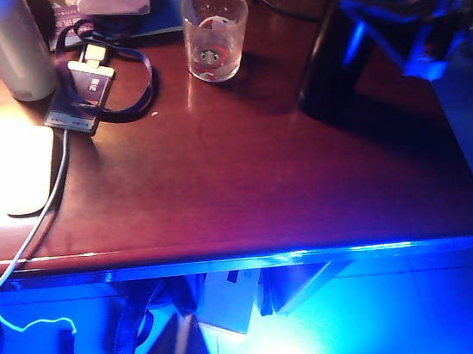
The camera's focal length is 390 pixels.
[request] Side of the thermos @ [336, 39] with respect to the end effector: left or right?
[reply] Right!
[request] With 0.2 metres more along my pointing direction, would I still be short of the thermos @ [336, 39]? (yes/no)
[reply] Yes.
